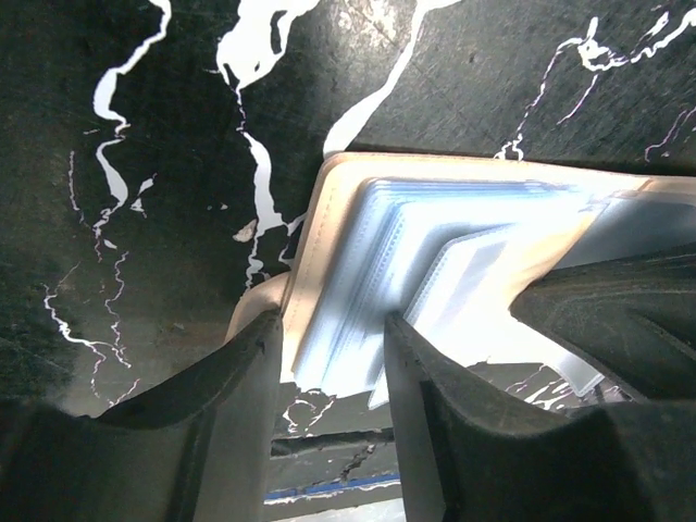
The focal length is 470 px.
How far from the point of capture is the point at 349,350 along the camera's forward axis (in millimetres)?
164

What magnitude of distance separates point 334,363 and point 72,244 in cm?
9.5

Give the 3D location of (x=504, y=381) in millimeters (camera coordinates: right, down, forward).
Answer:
(84, 64, 252)

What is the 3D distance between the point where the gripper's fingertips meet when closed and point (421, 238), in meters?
0.04

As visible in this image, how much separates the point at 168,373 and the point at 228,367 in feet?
0.24

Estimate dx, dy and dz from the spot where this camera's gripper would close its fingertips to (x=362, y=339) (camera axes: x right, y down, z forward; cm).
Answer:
(1.0, 0.8, 1.2)

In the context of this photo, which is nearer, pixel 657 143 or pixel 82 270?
pixel 82 270

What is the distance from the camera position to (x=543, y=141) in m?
0.12

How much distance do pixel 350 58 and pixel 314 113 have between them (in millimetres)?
13

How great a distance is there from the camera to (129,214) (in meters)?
0.10

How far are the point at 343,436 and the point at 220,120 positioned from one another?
21.1cm

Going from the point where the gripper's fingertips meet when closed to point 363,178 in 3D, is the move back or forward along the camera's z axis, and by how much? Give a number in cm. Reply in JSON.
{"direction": "back", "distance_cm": 3.6}

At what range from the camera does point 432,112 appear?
10.6 cm

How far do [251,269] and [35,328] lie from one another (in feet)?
0.20

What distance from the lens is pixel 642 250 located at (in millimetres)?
168

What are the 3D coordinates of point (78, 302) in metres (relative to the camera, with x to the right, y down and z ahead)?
(-0.071, 0.011, 0.122)

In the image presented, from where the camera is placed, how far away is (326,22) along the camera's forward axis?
3.34 inches

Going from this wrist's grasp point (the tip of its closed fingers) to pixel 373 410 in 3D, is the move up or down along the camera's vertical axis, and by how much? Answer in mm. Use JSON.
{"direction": "down", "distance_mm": 56}

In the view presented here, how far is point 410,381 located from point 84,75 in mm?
83

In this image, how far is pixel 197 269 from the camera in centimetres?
12.4

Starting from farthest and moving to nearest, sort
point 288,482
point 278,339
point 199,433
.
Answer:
point 288,482 > point 278,339 > point 199,433

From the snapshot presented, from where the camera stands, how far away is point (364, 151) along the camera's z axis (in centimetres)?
10.9

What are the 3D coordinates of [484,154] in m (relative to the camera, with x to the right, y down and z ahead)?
(0.035, -0.027, 0.121)

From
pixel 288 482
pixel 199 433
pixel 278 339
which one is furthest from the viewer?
pixel 288 482

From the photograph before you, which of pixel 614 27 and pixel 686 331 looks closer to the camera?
pixel 614 27

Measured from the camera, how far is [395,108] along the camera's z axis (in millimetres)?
103

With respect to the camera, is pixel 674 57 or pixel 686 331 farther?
pixel 686 331
